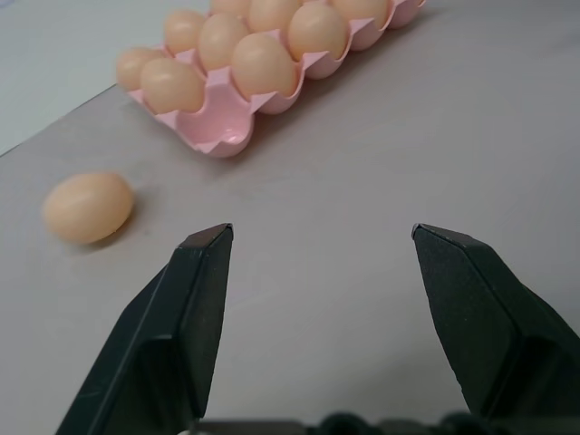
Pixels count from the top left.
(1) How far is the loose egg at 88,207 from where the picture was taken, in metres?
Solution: 0.194
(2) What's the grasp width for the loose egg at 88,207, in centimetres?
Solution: 4.9
